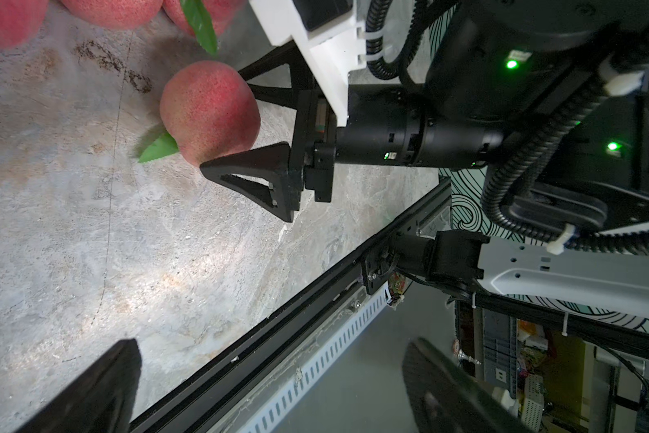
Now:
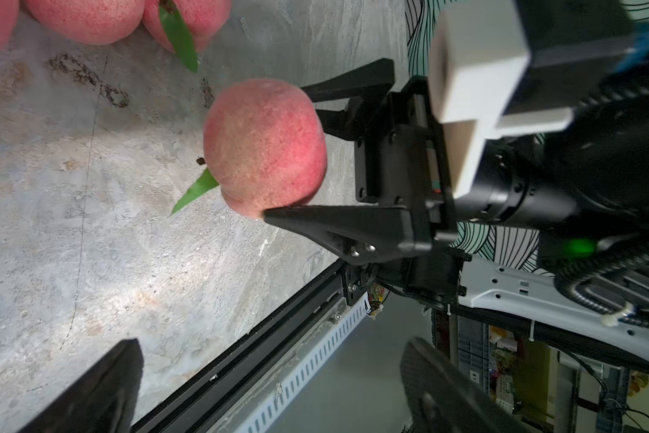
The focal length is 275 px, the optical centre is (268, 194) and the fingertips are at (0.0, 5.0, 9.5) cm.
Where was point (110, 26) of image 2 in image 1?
[133, 10]
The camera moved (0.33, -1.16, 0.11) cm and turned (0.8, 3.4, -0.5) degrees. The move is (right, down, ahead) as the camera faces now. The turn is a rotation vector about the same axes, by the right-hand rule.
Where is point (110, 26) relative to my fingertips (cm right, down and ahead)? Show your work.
Same point in image 1: (133, 10)
Lens distortion: small
Corrected for the turn = (133, 10) rotated by (-0.8, -3.4, 0.5) degrees = (115, 9)
Shift in y = 9 - 26 = -17 px
Pixels from centre = 9 - 194 = -185 px
Depth = (focal length * move down - pixels from centre * move ahead) / shift = (275 * (-1.16) - (-185) * 0.11) / (-17) = (-319 - (-20.35)) / (-17) = -298.65 / (-17) = 17.6 cm
Right of the camera ≈ -10.2 cm
Down from the camera ≈ -10.1 cm
From the fingertips = (right, down, depth) - fingertips = (-10.2, -10.1, 17.6) - (0.0, 5.0, 9.5) = (-10.2, -15.1, 8.1) cm
Would closing now pinch that exact spot? no
